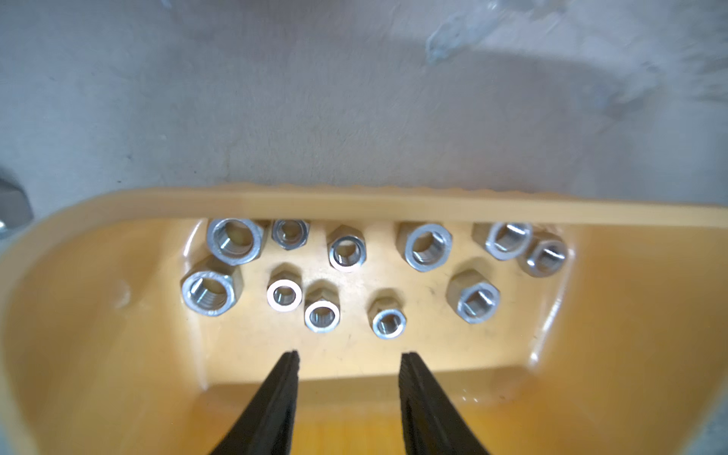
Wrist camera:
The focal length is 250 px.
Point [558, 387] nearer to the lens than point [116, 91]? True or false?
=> False
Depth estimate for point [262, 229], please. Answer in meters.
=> Roughly 0.117 metres.
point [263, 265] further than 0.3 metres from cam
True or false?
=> False
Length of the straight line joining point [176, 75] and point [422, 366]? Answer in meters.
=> 0.136 metres
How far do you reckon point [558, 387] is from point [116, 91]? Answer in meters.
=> Around 0.280 metres, point to point.
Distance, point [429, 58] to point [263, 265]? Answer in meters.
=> Roughly 0.116 metres in a straight line.
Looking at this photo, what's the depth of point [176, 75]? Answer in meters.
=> It's 0.099 metres away.
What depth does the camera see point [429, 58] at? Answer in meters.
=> I'd estimate 0.107 metres.
